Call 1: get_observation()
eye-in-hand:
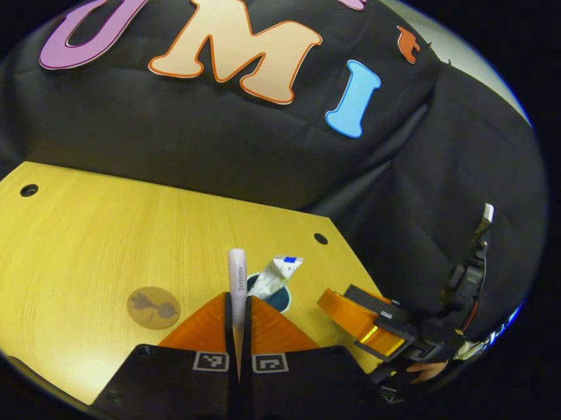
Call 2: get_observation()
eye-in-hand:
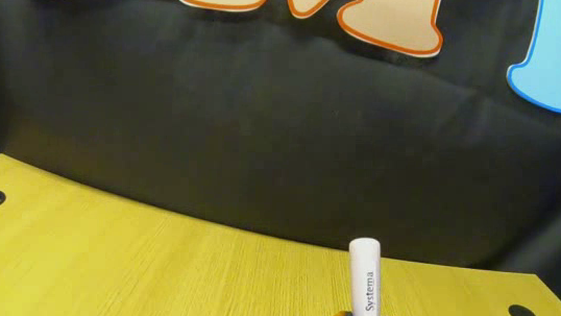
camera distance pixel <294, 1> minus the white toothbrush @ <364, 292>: 9.7 inches
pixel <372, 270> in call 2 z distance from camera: 5.0 inches
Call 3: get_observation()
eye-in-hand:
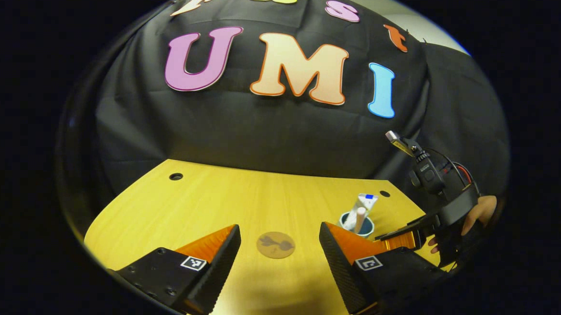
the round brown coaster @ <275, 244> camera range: 11.4 inches
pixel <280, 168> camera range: 24.8 inches
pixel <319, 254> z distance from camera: 10.6 inches
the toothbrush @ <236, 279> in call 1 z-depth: 5.2 inches
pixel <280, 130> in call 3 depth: 21.6 inches
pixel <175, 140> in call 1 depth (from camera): 16.3 inches
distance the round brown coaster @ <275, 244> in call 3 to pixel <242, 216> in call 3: 4.7 inches
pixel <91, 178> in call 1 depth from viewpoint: 14.2 inches
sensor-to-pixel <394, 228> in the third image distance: 13.9 inches
